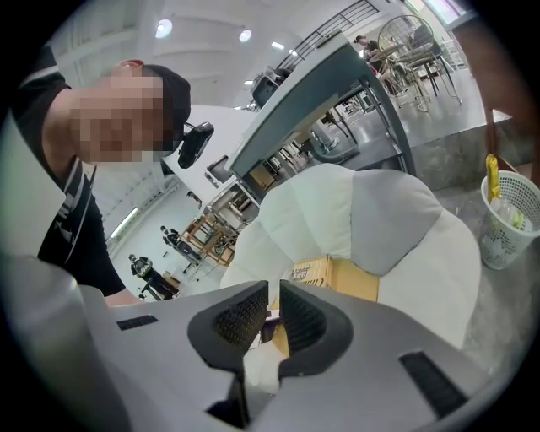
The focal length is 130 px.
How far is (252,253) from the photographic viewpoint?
557 millimetres

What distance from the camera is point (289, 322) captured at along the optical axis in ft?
0.29

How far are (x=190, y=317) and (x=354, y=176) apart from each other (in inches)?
16.62

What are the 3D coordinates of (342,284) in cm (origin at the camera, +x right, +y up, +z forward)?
(22.0, -21.9, 34.1)

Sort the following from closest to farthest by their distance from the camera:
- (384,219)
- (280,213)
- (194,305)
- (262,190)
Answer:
(194,305), (384,219), (280,213), (262,190)

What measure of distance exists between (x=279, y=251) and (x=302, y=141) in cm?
50.3

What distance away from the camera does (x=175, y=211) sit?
149.43 inches

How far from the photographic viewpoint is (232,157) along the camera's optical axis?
1.934 ft

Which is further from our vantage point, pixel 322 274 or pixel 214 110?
pixel 214 110

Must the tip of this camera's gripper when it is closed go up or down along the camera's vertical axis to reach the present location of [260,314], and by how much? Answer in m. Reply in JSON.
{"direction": "down", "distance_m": 0.034}

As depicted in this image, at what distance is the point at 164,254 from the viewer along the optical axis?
3.49 metres

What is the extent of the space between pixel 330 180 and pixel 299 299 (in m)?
0.37

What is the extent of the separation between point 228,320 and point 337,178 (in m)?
0.40

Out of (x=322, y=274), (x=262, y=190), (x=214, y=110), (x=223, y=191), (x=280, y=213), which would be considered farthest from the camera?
(x=214, y=110)

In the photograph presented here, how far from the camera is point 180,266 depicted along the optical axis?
3711 millimetres

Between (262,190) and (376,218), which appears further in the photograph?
(262,190)

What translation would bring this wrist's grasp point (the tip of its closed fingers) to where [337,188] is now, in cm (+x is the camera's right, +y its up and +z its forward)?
(20.4, 13.3, 24.9)

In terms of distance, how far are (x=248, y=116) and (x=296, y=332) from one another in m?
5.34

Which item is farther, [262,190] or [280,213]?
[262,190]

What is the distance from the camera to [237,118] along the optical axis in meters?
3.52

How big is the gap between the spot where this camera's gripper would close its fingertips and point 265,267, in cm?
44.8

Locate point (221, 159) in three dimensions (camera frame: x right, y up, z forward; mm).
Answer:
(-1019, 1099, 2312)

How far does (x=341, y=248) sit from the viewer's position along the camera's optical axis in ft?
1.30

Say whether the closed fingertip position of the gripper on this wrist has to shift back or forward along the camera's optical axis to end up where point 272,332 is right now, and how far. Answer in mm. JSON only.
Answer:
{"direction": "forward", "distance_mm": 178}

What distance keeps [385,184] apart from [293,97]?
34.1 centimetres

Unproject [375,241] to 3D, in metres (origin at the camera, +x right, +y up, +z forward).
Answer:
(0.277, -0.072, 0.284)

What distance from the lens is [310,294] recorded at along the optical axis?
0.241 ft
